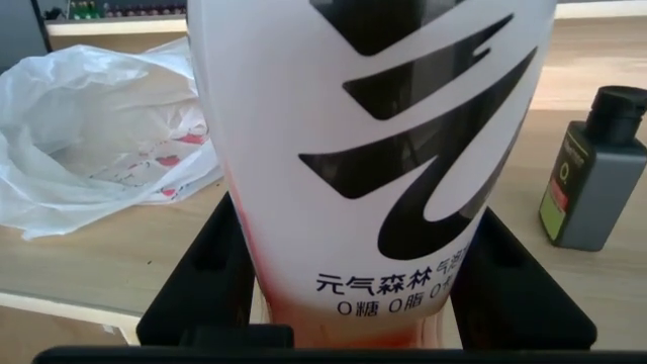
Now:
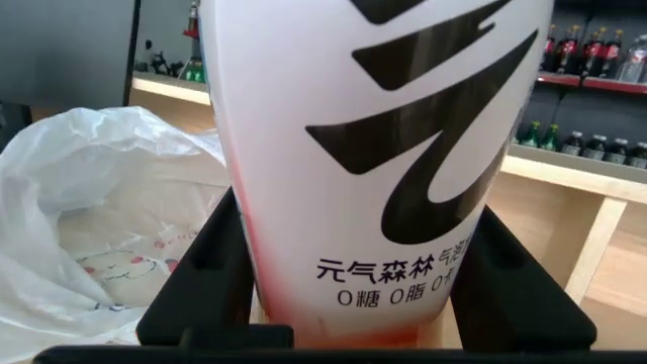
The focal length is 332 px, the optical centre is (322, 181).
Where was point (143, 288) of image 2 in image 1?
[149, 178]
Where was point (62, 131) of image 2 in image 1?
[23, 81]
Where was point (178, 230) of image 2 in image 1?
[153, 142]
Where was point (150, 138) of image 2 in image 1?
[100, 70]
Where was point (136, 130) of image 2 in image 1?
[86, 66]
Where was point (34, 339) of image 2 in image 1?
[98, 209]
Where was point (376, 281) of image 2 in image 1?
moved
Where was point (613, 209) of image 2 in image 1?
hidden
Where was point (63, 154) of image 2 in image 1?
[33, 100]
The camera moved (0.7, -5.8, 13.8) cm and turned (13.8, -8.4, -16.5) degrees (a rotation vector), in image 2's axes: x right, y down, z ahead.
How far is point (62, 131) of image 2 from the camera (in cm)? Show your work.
Same point in image 1: (23, 81)
Lens distortion: small
Without the rotation = (23, 81) rotated by (-13.8, 8.4, 16.5) degrees = (138, 108)
Parallax in x = 138 - 62 = 76 px
Pixels from centre = 138 - 322 = -184 px
Depth = (focal length * move right - pixels from centre * move ahead) / parallax = (332 * 0.7 - (-184) * 13.8) / 76 = (232.4 - (-2539.2)) / 76 = 2771.6 / 76 = 36.5 cm
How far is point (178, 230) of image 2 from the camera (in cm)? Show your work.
Same point in image 1: (153, 142)
Lens distortion: small
Without the rotation = (153, 142) rotated by (-13.8, 8.4, 16.5) degrees = (217, 185)
Parallax in y = 185 - 230 = -45 px
Pixels from centre = 185 - 181 = 4 px
Depth = (focal length * move down - pixels from centre * move ahead) / parallax = (332 * (-5.8) - 4 * 13.8) / (-45) = (-1925.6 - 55.2) / (-45) = -1980.8 / (-45) = 44.0 cm
